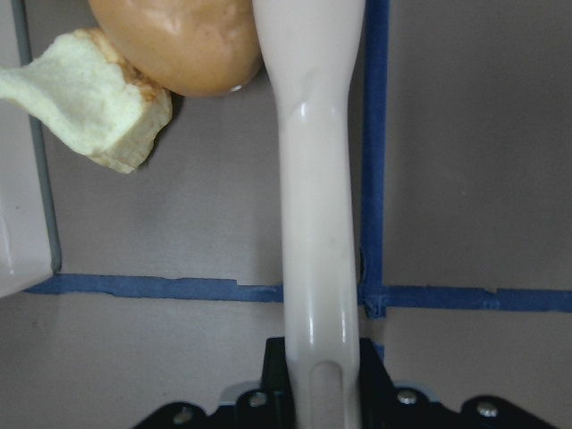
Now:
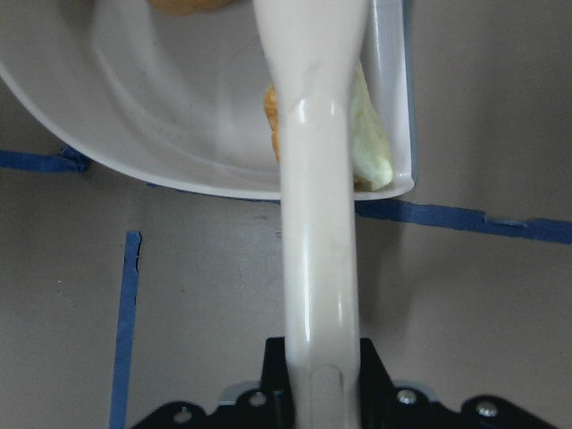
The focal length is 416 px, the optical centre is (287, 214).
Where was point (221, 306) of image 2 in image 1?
out of view
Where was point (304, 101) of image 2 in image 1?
moved
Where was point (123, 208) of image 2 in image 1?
out of view
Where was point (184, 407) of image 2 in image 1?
on the gripper
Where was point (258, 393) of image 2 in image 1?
on the gripper
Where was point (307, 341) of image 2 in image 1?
moved
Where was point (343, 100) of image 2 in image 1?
moved
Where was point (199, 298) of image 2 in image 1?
out of view
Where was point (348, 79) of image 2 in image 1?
moved
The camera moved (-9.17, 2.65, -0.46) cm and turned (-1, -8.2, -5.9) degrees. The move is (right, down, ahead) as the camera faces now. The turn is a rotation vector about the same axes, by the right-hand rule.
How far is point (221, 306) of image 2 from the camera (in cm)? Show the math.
In image 1: out of view, so can't triangulate
Depth by eye ≈ 22.4 cm
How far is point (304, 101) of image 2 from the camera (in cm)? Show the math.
In image 1: it moved, so can't triangulate
Depth by eye ≈ 12.7 cm
